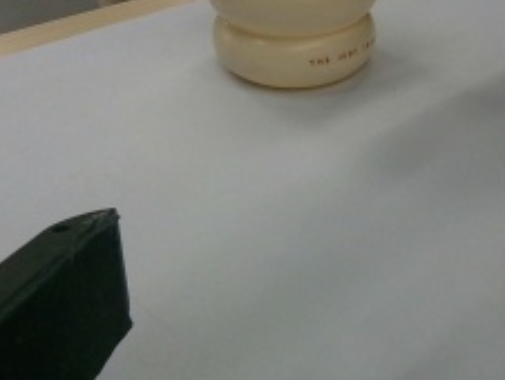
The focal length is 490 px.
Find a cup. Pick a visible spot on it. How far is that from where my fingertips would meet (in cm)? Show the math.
Where the fingertips would meet: pixel (351, 224), depth ≈ 11.4 cm
Cup: pixel (296, 14), depth ≈ 25.9 cm
Ahead = object depth - fingertip depth = 25.9 - 11.4 = 14.5 cm
Right of the fingertips ≈ -1.7 cm
Down from the fingertips ≈ -10.3 cm
Total distance = sqrt(ahead^2 + right^2 + down^2) = sqrt(14.5^2 + (-1.7)^2 + (-10.3)^2) = 17.9 cm
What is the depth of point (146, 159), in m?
0.248
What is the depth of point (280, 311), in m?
0.180
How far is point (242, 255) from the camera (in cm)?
20.1
